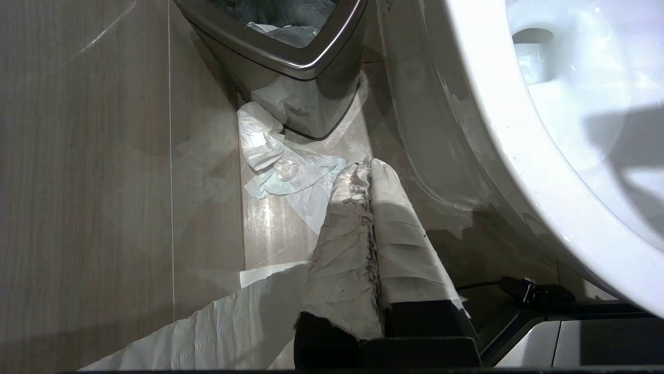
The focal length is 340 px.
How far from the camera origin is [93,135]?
271 millimetres

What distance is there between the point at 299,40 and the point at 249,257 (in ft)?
1.258

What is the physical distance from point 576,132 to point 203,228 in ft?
1.669

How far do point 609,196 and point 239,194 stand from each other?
1.820ft

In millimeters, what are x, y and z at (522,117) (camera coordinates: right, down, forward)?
(153, -60, 276)

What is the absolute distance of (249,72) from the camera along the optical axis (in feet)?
1.593

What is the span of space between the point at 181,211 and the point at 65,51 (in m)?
0.204

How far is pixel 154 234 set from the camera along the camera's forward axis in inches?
13.55

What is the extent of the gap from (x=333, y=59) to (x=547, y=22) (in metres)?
0.289

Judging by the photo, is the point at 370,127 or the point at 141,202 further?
the point at 370,127

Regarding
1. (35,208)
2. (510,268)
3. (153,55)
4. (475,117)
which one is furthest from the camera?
(510,268)

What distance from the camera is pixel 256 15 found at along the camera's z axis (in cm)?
55.6

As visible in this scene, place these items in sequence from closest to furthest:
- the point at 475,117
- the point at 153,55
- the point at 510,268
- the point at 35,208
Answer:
the point at 35,208 < the point at 475,117 < the point at 153,55 < the point at 510,268

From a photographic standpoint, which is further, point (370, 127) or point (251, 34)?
point (370, 127)

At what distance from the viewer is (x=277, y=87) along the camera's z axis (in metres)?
0.487

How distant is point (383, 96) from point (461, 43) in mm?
421

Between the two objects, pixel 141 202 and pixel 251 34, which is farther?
pixel 251 34

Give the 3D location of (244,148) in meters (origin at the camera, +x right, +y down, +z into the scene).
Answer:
(-0.177, -0.084, 0.661)

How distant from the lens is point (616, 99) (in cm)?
42.7

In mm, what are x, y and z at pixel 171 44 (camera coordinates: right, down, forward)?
(-215, -193, 442)

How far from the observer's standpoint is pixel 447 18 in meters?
0.299

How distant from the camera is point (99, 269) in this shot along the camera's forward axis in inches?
10.29

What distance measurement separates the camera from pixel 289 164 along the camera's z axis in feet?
2.140
